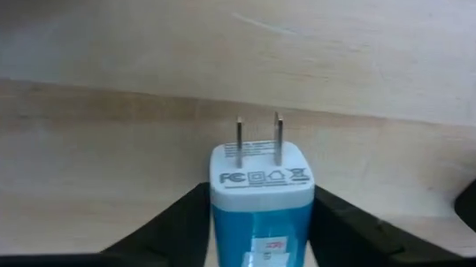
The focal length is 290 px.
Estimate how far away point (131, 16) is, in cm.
8.7
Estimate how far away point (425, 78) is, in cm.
10.3
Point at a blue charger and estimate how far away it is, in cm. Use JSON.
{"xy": [261, 214], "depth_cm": 8.7}
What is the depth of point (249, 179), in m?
0.088
